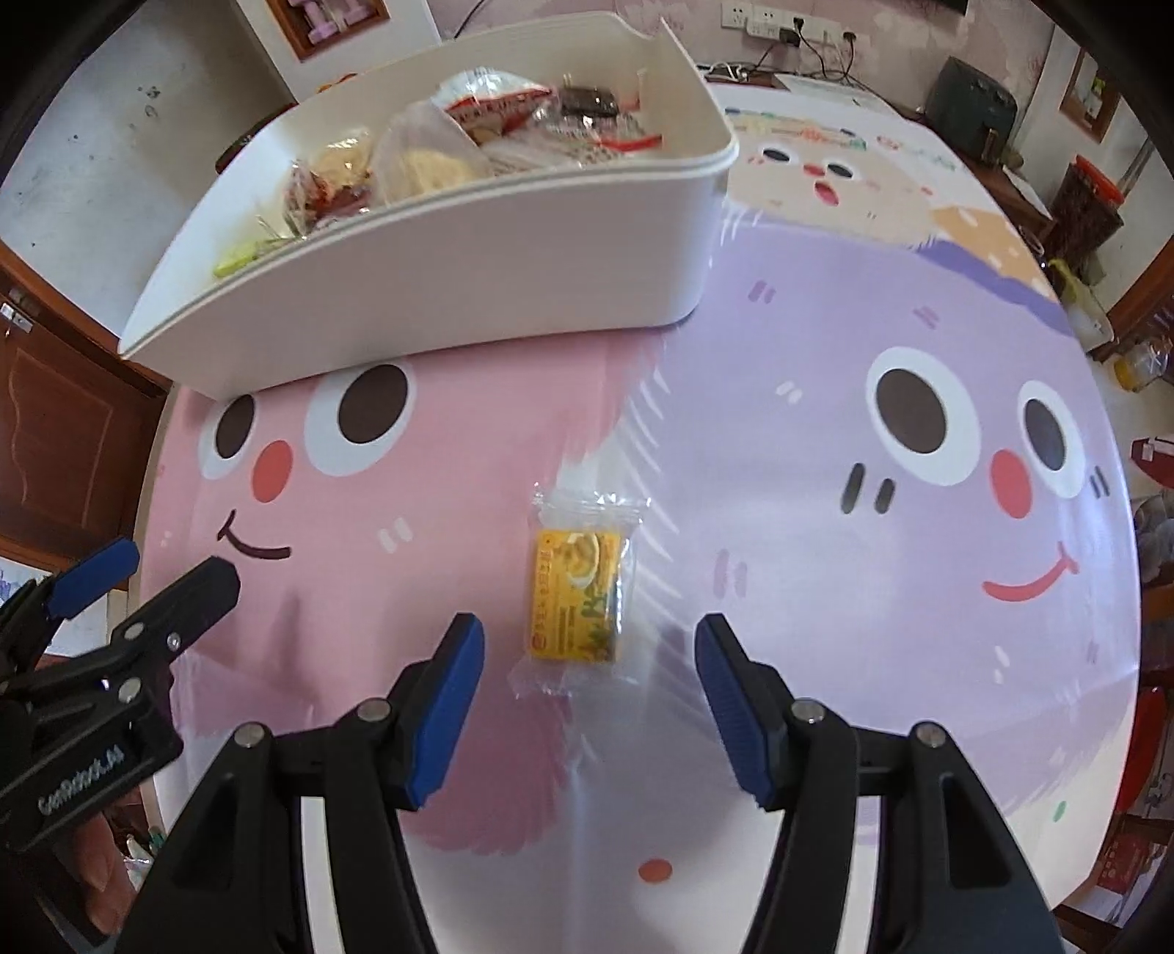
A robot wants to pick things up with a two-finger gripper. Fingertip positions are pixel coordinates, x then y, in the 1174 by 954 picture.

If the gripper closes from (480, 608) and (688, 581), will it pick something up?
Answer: Yes

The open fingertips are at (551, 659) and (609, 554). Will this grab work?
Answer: No

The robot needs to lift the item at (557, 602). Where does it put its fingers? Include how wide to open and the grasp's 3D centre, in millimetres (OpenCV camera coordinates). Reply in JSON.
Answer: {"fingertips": [[512, 593], [654, 597]], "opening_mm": 47, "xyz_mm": [-2, 30, 146]}

